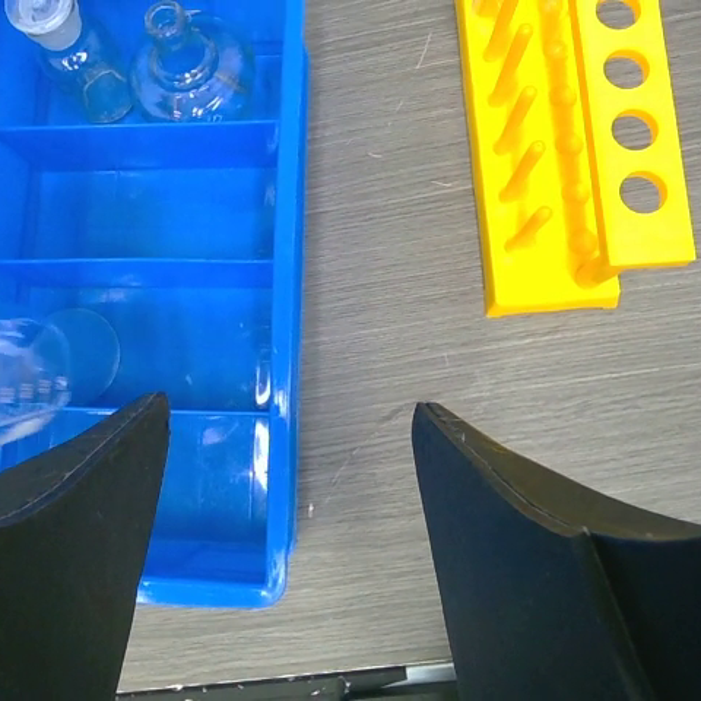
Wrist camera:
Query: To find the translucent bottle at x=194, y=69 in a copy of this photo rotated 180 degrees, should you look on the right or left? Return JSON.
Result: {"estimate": "right"}
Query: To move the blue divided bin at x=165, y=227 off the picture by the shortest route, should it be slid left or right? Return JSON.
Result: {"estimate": "left"}
